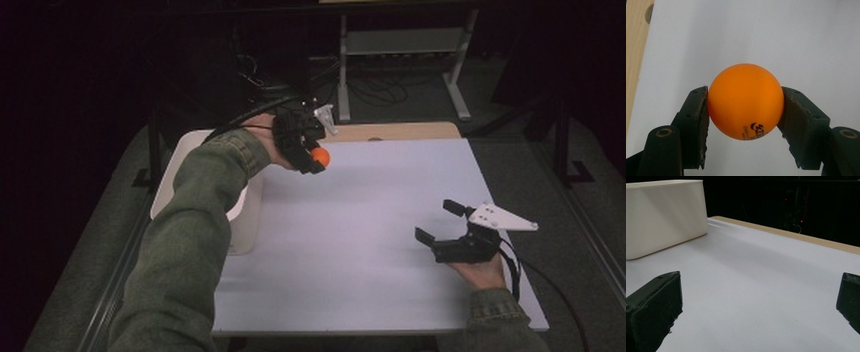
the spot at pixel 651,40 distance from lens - 0.360 metres
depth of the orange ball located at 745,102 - 0.076 metres
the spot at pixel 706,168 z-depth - 0.312 metres
